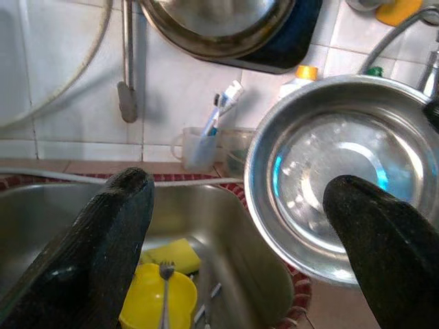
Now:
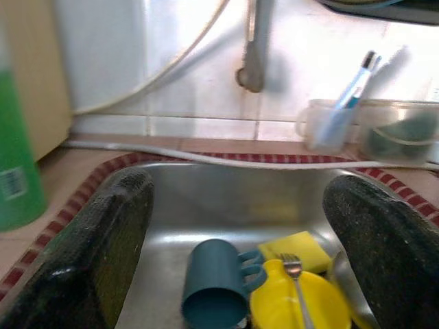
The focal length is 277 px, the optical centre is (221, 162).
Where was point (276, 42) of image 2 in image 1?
[153, 80]
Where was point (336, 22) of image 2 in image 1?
[201, 67]
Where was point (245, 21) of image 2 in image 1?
[122, 63]
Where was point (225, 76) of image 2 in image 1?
[110, 106]
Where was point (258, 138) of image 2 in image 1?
[143, 159]
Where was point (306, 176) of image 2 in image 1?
[179, 191]
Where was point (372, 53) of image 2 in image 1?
[218, 95]
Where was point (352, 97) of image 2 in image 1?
[212, 127]
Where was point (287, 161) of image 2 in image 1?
[163, 179]
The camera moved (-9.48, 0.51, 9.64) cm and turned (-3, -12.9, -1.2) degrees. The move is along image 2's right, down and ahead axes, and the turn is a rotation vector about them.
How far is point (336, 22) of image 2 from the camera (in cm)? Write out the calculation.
Match in image 1: (201, 67)
Lens distortion: small
Corrected for the turn = (201, 67) rotated by (3, 12.9, 1.2) degrees = (266, 50)
Disparity in x = 266 - 336 = -70 px
Pixels from centre = 266 - 221 = 45 px
Depth = (focal length · move right - pixels from centre · move ahead) / disparity = (277 · (-9.48) - 45 · 9.64) / (-70) = (-2625.96 - 433.8) / (-70) = -3059.76 / (-70) = 43.7 cm
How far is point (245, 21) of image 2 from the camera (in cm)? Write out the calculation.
Match in image 1: (122, 63)
Lens distortion: small
Corrected for the turn = (122, 63) rotated by (3, 12.9, 1.2) degrees = (189, 51)
Disparity in x = 189 - 245 = -56 px
Pixels from centre = 189 - 221 = -32 px
Depth = (focal length · move right - pixels from centre · move ahead) / disparity = (277 · (-9.48) - (-32) · 9.64) / (-56) = (-2625.96 - (-308.48)) / (-56) = -2317.48 / (-56) = 41.4 cm
